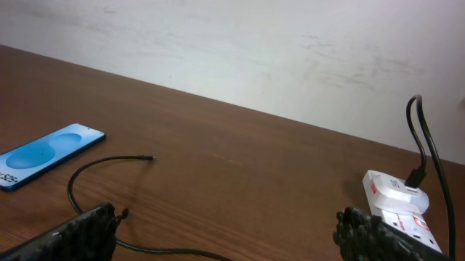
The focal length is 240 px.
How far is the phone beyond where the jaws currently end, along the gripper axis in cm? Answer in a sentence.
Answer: Depth-wise, along the approach, the phone lies in front of the fingers by 21.1 cm.
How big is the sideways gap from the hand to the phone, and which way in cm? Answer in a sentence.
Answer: The horizontal offset in the image from the tool tip to the phone is 28.3 cm left.
